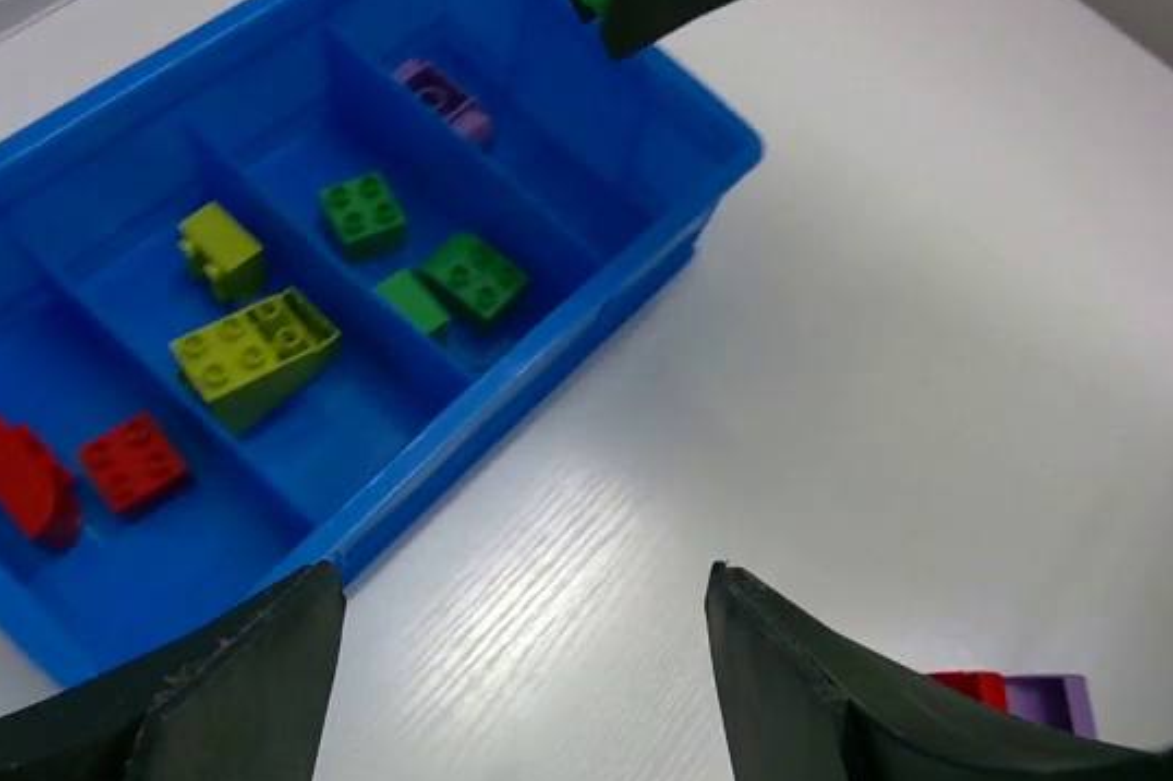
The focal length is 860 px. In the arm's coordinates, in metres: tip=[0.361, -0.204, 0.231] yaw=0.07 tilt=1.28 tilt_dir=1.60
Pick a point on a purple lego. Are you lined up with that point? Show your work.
Purple lego: at (1054, 701)
Spot straight below the gripper: (463, 734)
Error right in the image ≈ 0.238 m
Error up in the image ≈ 0.009 m
Image right, in the arm's axes = (cos(yaw), sin(yaw)) = (cos(0.07), sin(0.07)) = (0.998, 0.070)
Image up, in the arm's axes = (-sin(yaw), cos(yaw)) = (-0.070, 0.998)
Move = error right × image right + error up × image up = 0.238 × (0.998, 0.070) + 0.009 × (-0.070, 0.998) = (0.237, 0.026) m
New position = tip + move = (0.361, -0.204) + (0.237, 0.026) = (0.598, -0.178) m
Distance to move = √(0.237² + 0.026²) = 0.238 m
Lined up (within 0.02 m)? 0.238 ≥ 0.02, so no
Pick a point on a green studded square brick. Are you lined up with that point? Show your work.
Green studded square brick: at (360, 210)
Spot straight below the gripper: (463, 734)
Error right in the image ≈ -0.058 m
Error up in the image ≈ 0.232 m
Image right, in the arm's axes = (cos(yaw), sin(yaw)) = (cos(0.07), sin(0.07)) = (0.998, 0.070)
Image up, in the arm's axes = (-sin(yaw), cos(yaw)) = (-0.070, 0.998)
Move = error right × image right + error up × image up = -0.058 × (0.998, 0.070) + 0.232 × (-0.070, 0.998) = (-0.074, 0.227) m
New position = tip + move = (0.361, -0.204) + (-0.074, 0.227) = (0.287, 0.023) m
Distance to move = √((-0.074)² + 0.227²) = 0.239 m
Lined up (within 0.02 m)? 0.239 ≥ 0.02, so no
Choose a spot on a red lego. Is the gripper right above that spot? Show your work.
Red lego: at (131, 465)
Spot straight below the gripper: (463, 734)
Error right in the image ≈ -0.137 m
Error up in the image ≈ 0.100 m
Image right, in the arm's axes = (cos(yaw), sin(yaw)) = (cos(0.07), sin(0.07)) = (0.998, 0.070)
Image up, in the arm's axes = (-sin(yaw), cos(yaw)) = (-0.070, 0.998)
Move = error right × image right + error up × image up = -0.137 × (0.998, 0.070) + 0.100 × (-0.070, 0.998) = (-0.144, 0.090) m
New position = tip + move = (0.361, -0.204) + (-0.144, 0.090) = (0.217, -0.114) m
Distance to move = √((-0.144)² + 0.090²) = 0.170 m
Lined up (within 0.02 m)? 0.170 ≥ 0.02, so no
